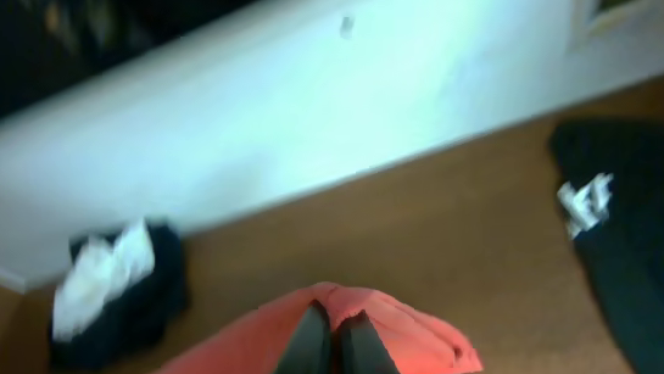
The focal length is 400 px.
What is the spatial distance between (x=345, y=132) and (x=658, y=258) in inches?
20.78

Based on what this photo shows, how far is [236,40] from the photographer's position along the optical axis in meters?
0.610

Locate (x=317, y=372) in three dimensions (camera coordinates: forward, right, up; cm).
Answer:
(6.3, -0.2, -2.9)

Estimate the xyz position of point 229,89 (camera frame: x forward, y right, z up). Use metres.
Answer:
(0.673, -0.175, 0.167)

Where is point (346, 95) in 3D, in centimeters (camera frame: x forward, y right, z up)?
(70.7, 2.7, 16.4)

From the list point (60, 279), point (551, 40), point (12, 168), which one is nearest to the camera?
point (551, 40)

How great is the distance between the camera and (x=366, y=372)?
2.42 inches

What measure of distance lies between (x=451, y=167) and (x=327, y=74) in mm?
311

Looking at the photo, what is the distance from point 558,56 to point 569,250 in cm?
33.7

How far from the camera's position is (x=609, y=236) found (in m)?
0.587

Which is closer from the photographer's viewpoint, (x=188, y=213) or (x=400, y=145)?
(x=400, y=145)

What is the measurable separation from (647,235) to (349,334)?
68.0cm

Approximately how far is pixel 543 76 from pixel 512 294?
399mm

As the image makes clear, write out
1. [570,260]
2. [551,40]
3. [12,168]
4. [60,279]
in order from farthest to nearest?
[60,279] > [12,168] > [551,40] > [570,260]

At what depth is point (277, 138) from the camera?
2.513ft

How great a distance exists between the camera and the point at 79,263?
0.844m

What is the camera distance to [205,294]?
823mm

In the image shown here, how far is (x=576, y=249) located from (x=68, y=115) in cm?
86.5

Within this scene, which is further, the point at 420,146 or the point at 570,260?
the point at 420,146

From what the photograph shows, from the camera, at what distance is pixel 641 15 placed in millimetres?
634

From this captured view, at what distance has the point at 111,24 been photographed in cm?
64.0

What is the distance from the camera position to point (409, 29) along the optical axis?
625 mm

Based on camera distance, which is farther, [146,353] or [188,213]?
[188,213]
